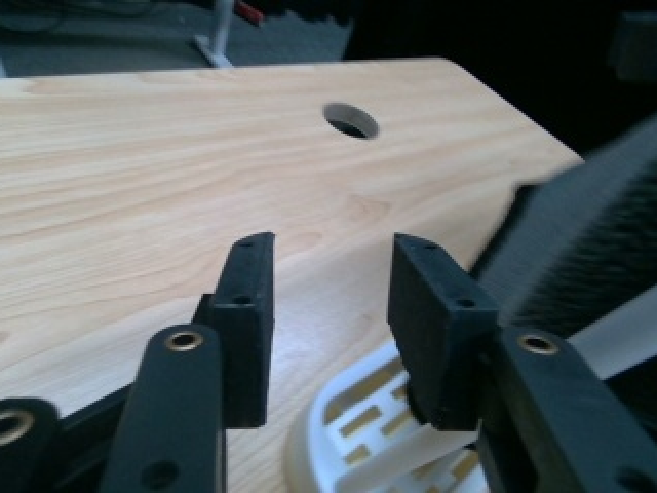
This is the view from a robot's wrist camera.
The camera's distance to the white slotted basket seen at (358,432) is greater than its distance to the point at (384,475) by 5.3 cm.
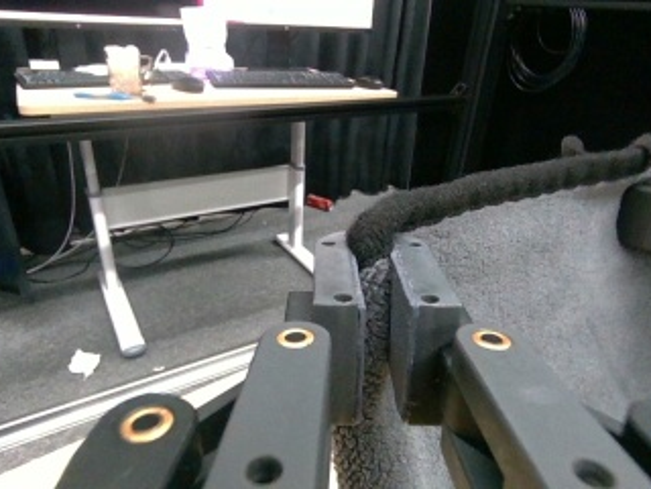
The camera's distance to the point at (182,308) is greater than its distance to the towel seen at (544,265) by 136.6 cm.
